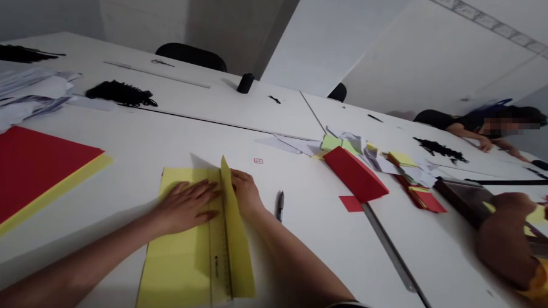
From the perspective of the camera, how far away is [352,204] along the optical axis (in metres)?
0.567

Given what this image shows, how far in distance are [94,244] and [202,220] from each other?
0.151 meters

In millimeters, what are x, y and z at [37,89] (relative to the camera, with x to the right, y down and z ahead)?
(-468, -169, 311)

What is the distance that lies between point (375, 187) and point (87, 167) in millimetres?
709

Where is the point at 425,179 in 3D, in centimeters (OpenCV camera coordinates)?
(54.0, 11.9, 78.0)

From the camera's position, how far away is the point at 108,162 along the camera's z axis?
35.6 cm

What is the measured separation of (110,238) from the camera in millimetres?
255

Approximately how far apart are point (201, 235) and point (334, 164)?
46.8 cm

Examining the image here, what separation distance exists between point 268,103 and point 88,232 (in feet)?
2.632

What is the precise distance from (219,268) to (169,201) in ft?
0.546

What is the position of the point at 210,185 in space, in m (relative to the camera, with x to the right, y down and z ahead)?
(-0.140, 0.091, 0.410)

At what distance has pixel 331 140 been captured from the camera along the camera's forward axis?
0.796 metres

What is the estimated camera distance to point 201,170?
44.3cm

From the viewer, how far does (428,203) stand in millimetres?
708

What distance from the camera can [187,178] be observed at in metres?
0.410

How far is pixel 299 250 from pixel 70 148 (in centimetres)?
51.1

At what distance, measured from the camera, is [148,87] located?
583 millimetres

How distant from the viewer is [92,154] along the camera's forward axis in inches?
14.22
